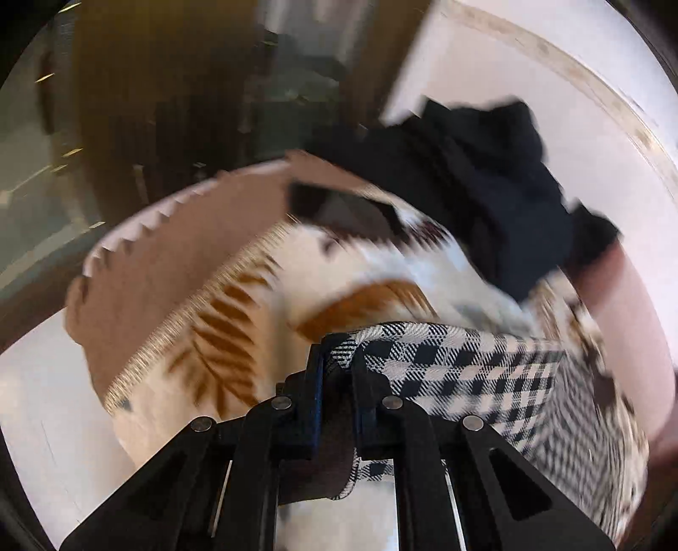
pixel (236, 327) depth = 7.9 inches
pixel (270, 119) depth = 24.2 inches
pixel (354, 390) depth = 3.3 inches
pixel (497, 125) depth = 12.5 inches
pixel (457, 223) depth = 14.7 inches
